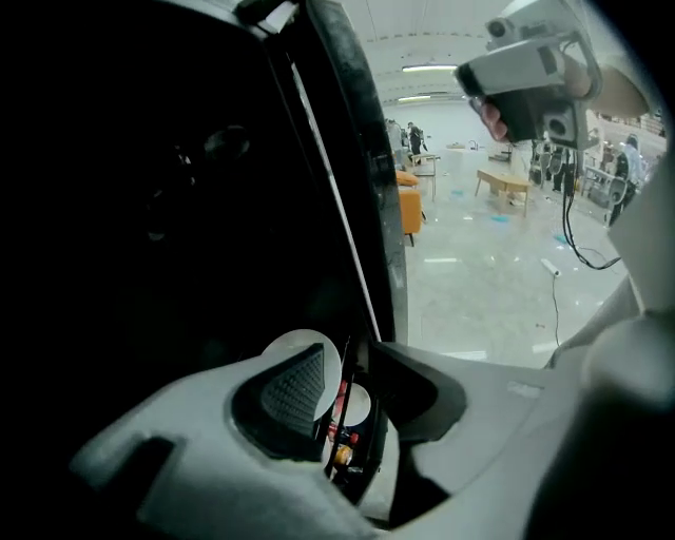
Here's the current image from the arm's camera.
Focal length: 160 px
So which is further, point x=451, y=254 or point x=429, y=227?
Point x=429, y=227.

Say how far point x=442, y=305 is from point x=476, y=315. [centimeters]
23.3 cm.

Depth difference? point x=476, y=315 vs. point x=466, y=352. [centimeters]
13.1 cm.

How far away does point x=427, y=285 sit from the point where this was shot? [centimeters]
109.0 cm.

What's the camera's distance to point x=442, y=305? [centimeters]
94.1 cm.

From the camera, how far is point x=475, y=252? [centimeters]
119.4 cm.

